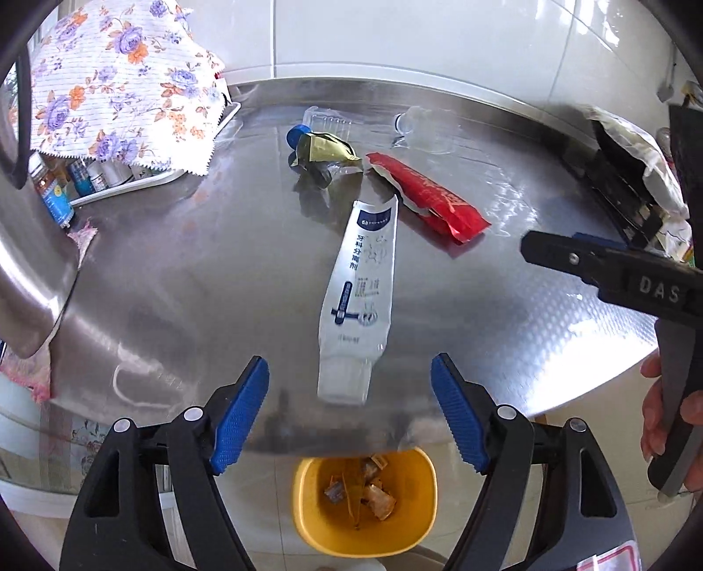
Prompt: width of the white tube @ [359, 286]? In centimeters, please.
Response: 4.1cm.

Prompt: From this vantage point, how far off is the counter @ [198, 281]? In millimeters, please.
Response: 174mm.

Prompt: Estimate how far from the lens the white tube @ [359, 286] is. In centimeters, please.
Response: 17.2cm.

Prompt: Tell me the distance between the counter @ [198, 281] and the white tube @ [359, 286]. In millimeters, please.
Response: 116mm.

